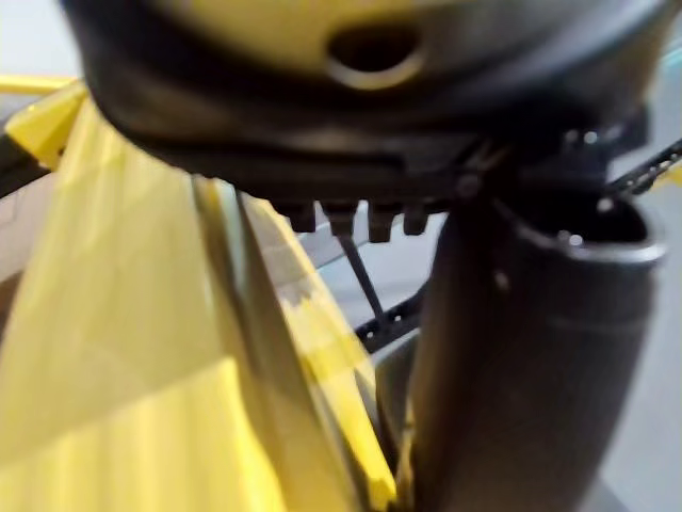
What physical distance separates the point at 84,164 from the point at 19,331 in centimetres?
5.8

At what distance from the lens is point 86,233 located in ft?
0.253

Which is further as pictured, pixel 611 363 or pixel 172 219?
pixel 172 219

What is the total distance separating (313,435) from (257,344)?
0.021 metres

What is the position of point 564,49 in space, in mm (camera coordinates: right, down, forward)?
(25, -27, 38)

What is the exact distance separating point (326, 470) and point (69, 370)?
0.212 ft

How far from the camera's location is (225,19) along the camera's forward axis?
0.118 feet

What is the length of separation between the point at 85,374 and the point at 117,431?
20 mm

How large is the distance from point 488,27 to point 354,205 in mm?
39

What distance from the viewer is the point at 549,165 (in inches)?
1.75

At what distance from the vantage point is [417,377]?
0.069 metres

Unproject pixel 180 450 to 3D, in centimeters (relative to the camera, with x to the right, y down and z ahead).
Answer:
(-3.1, 3.1, 5.6)

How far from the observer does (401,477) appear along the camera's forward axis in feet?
0.268

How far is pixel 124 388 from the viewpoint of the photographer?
6.5 centimetres

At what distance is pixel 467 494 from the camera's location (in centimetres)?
6.6

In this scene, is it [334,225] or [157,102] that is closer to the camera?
[157,102]

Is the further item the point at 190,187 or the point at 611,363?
the point at 190,187

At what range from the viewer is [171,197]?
0.077m

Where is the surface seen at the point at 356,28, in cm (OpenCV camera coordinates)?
(0.0, -2.8, 3.7)

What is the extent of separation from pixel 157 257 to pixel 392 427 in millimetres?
84

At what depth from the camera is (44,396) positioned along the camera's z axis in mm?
70
